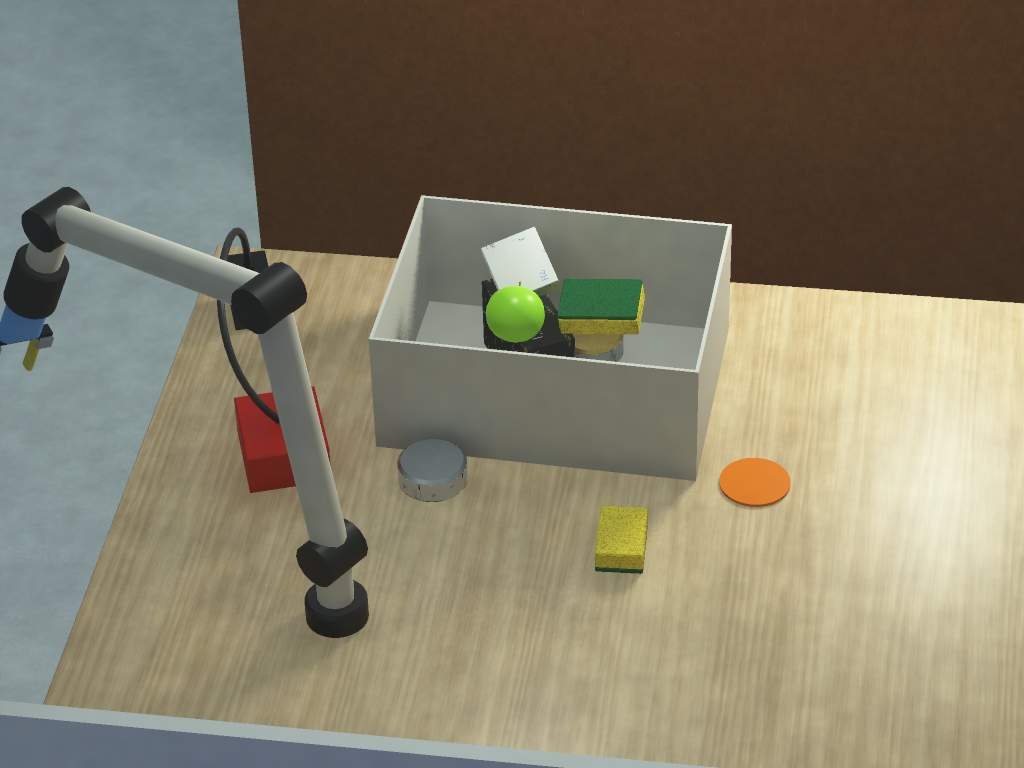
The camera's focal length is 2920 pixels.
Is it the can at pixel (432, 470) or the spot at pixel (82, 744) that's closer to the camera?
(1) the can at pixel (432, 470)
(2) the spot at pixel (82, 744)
2
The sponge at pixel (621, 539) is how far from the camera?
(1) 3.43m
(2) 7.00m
1
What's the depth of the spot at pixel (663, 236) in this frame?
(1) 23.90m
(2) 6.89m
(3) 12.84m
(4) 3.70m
4
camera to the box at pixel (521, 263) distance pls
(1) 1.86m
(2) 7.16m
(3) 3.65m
3
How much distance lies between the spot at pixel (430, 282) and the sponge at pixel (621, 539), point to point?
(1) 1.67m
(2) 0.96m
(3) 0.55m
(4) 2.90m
3
